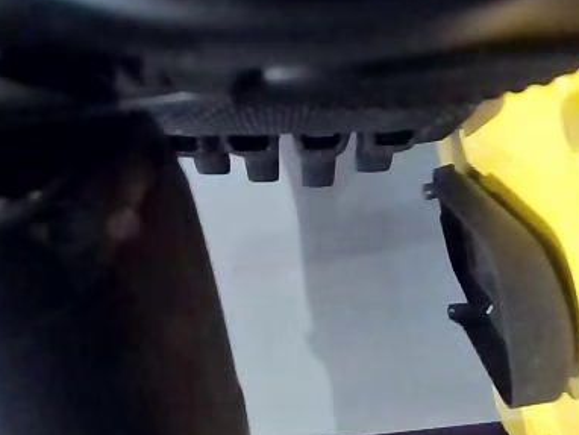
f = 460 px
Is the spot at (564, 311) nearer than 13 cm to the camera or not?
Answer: No
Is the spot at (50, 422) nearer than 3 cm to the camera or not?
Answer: No
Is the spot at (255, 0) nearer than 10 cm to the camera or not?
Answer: Yes
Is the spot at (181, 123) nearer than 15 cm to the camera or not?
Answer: Yes
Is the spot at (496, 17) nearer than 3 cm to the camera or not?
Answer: No
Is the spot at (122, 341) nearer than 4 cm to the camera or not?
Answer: No
